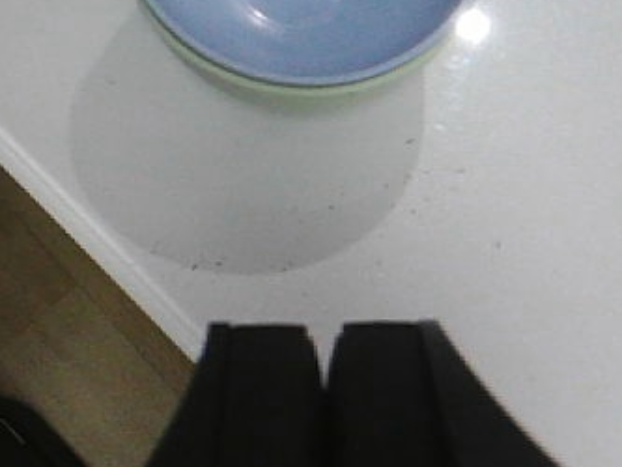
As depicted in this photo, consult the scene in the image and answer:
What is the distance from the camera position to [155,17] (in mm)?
304

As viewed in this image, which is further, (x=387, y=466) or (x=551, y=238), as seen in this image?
(x=551, y=238)

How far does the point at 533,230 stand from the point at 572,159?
0.035m

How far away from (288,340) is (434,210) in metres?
0.256

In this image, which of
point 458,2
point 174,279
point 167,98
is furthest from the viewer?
point 167,98

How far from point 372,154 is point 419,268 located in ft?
0.162

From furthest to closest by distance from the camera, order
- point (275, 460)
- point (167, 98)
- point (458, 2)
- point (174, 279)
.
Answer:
point (167, 98) > point (174, 279) > point (458, 2) > point (275, 460)

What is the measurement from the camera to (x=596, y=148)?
37.0 centimetres

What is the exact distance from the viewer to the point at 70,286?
3.369 feet

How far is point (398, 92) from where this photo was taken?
0.374m

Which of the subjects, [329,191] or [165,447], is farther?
[329,191]

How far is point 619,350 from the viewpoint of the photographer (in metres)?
0.346

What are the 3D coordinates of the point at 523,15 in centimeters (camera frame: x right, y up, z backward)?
(9.1, 9.3, -38.8)

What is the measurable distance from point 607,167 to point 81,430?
74.7cm

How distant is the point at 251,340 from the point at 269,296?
237 mm

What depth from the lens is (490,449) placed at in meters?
0.089

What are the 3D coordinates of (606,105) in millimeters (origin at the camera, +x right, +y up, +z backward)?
(121, 53, -377)

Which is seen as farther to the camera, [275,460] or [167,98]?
[167,98]

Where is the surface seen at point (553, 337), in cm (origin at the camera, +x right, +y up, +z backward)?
(9.0, -3.8, -34.6)

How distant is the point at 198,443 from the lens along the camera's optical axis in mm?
92

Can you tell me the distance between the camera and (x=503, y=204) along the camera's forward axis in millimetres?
361

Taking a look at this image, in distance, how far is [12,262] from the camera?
1031 mm

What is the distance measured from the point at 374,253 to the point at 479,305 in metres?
0.043
